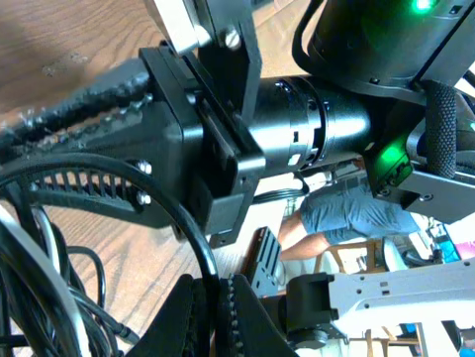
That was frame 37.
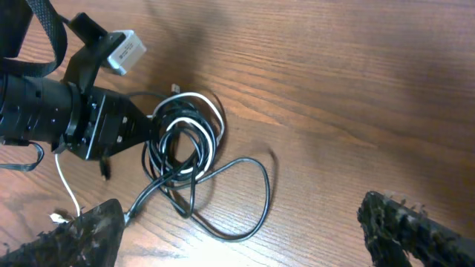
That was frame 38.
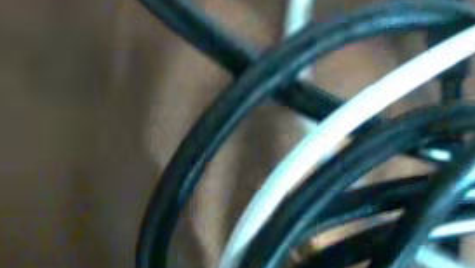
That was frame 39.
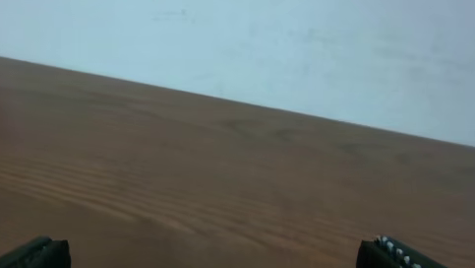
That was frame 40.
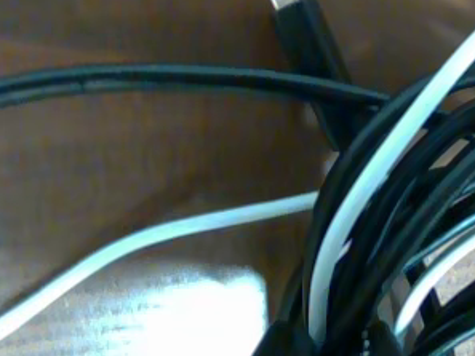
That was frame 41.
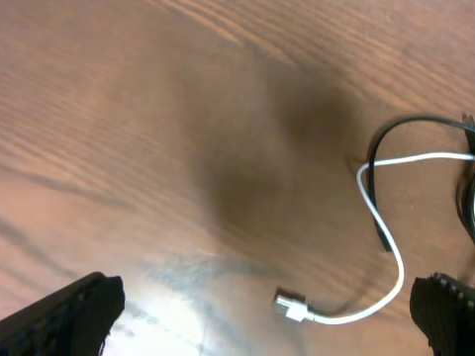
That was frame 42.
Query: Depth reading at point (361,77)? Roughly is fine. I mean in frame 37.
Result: around 16cm
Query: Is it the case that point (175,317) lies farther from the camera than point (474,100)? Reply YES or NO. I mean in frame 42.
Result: NO
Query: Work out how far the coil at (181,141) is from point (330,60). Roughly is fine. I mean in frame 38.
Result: around 22cm
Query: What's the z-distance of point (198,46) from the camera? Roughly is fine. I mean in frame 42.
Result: around 31cm
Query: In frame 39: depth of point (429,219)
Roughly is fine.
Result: around 10cm
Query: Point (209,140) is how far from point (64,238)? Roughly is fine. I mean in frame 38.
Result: around 23cm
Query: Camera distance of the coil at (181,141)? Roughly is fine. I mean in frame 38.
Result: around 33cm
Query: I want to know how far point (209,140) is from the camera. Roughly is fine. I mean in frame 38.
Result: around 29cm
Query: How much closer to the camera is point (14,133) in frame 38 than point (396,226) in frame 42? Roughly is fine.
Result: 10cm
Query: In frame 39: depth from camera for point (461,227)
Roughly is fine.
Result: around 10cm
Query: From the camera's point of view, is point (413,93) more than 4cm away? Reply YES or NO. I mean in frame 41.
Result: YES
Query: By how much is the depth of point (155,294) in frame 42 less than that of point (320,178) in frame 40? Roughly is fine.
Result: 18cm
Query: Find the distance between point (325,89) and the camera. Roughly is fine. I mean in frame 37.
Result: around 18cm
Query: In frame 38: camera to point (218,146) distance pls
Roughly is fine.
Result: around 31cm
